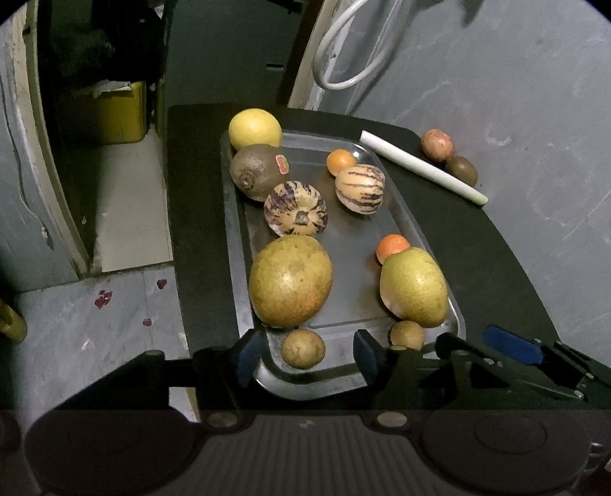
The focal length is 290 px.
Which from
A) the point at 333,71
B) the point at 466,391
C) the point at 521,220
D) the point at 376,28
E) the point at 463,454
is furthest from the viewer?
the point at 333,71

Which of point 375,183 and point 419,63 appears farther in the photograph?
point 419,63

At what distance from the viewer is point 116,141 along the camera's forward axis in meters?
1.281

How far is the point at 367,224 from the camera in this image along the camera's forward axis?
1.001ft

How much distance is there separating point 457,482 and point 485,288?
340mm

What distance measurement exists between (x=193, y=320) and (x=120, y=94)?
1.468 meters

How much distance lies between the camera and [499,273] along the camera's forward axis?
1.119 feet

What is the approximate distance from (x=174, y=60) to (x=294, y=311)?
987 millimetres

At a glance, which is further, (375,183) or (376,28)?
(376,28)

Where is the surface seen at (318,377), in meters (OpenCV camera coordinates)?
(0.009, 0.087, 0.182)

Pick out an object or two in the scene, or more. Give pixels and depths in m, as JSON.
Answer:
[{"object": "grey scuffed wall", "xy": [518, 94], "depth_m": 0.329}, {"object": "white stalk", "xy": [422, 166], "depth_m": 0.405}, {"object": "reddish fruit", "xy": [437, 145], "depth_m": 0.452}, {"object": "black desk", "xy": [460, 245], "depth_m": 0.344}, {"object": "red sticker", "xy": [283, 165], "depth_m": 0.255}, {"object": "metal tray", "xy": [355, 263], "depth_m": 0.266}]

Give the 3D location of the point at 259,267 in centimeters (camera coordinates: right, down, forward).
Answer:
(-2.9, 1.2, 18.3)

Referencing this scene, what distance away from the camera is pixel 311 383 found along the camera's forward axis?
0.564 ft

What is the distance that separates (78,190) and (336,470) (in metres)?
1.516

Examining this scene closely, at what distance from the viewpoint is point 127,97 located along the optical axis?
1.100m

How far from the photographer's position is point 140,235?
40.64 inches

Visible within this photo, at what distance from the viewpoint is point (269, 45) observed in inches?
33.54

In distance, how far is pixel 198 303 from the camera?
0.646 ft
